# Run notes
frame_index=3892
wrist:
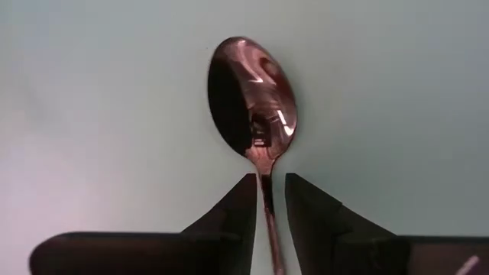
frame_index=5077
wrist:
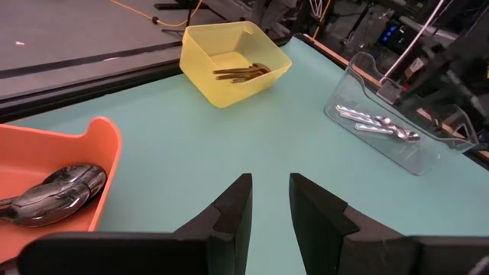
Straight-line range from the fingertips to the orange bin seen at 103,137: 0.174 m.
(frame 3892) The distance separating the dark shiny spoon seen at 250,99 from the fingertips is 0.038 m.
